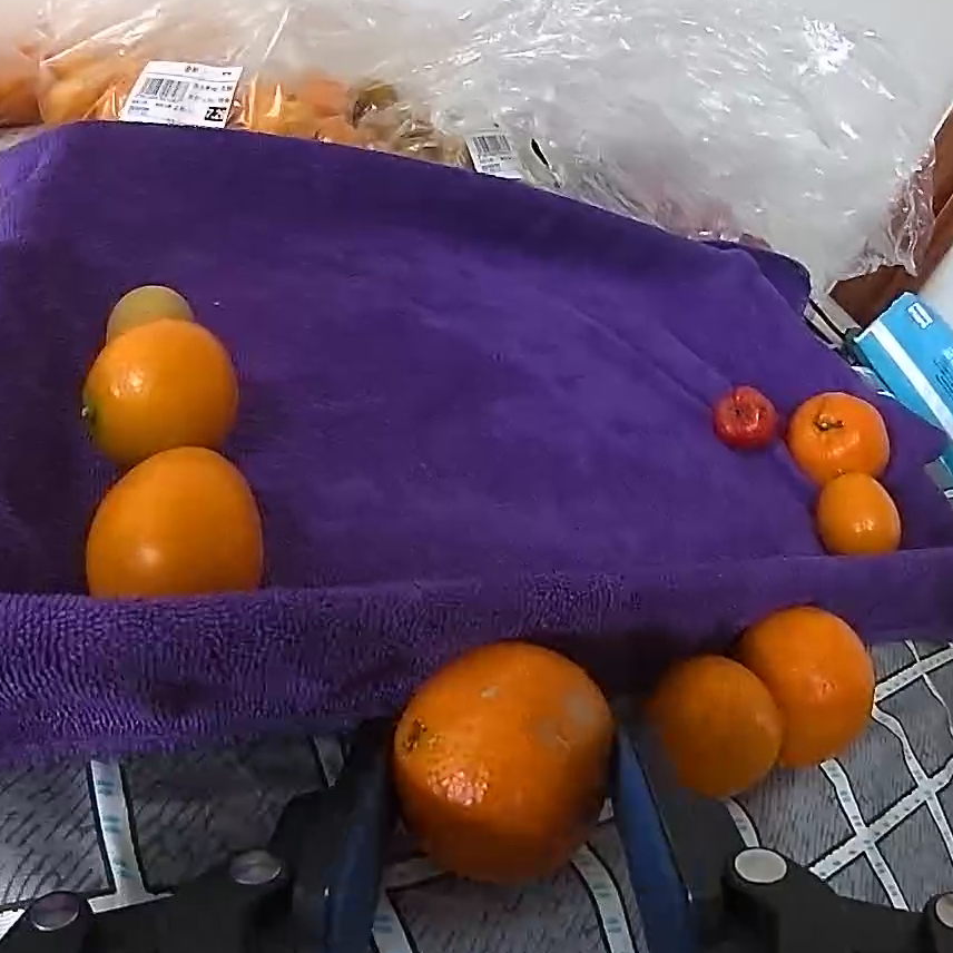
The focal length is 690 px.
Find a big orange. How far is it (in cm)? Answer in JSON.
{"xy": [504, 760], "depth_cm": 9.9}
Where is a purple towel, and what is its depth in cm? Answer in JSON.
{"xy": [405, 413], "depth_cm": 18.4}
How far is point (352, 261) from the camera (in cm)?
22.4
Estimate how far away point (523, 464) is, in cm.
19.0
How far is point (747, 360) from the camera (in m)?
0.30
